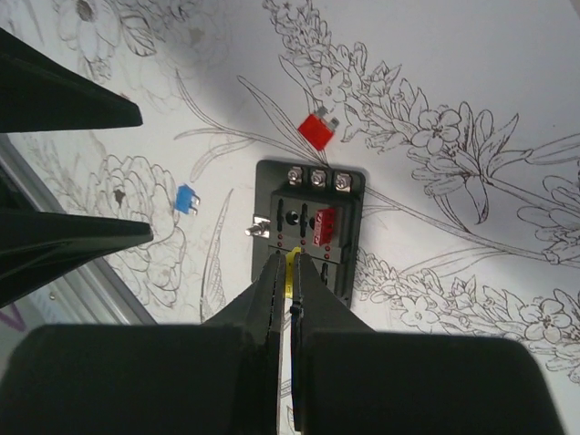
Question: Checking: how far is the spot at pixel column 464, row 86 from my camera right now? [inches] Roughly is fine. Number only.
Answer: 6

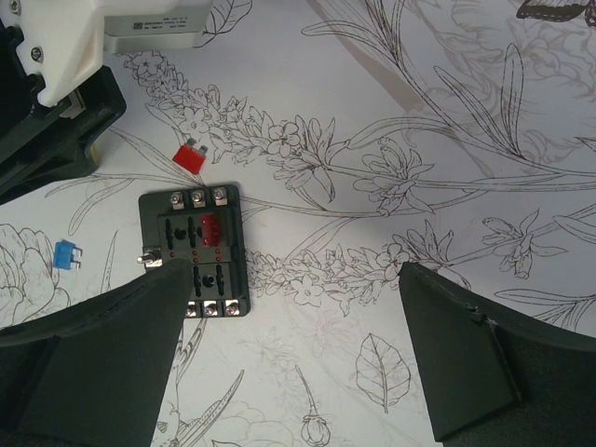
Question: Checking: how far is the spot at pixel column 556, row 223 from my camera right now? [inches] Roughly is fine. Number only.
Answer: 8

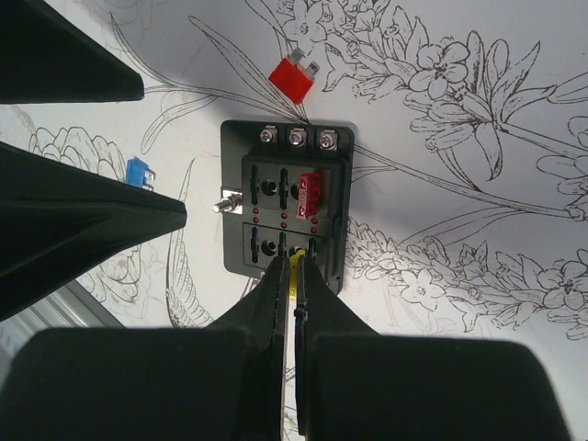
Question: Checking: how far is the spot at pixel column 340, row 210 from my camera right now? [inches] Roughly is fine. Number only.
Answer: 6

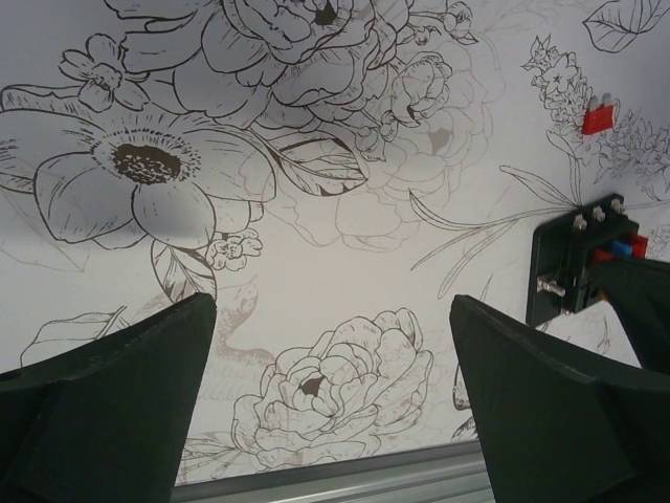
Question: Checking: how far is the spot at pixel column 268, row 127 from my camera right now? [inches] Roughly is fine. Number only.
Answer: 6

